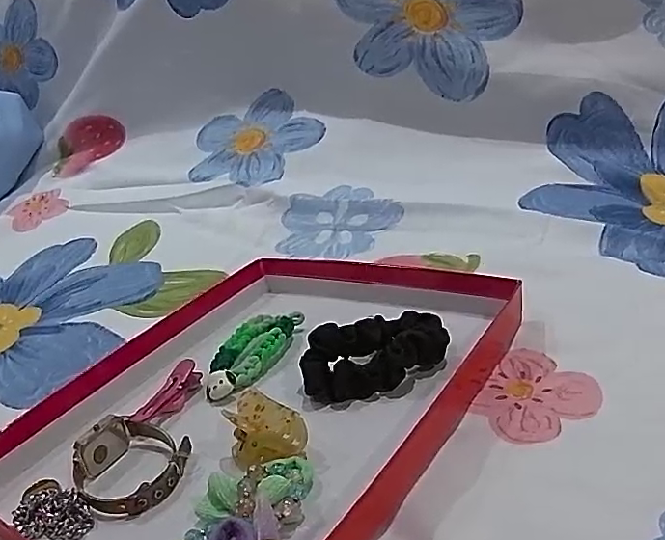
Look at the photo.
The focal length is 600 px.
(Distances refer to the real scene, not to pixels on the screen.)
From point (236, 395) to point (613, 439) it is 211mm.
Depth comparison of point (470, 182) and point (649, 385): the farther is point (470, 182).
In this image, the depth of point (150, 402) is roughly 329mm.
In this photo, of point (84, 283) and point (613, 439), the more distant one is point (84, 283).
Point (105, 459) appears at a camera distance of 285mm.
